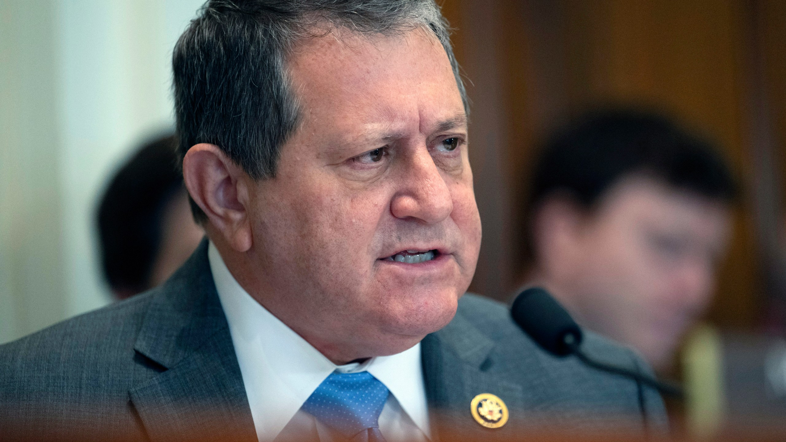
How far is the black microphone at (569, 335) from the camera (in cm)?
276.9
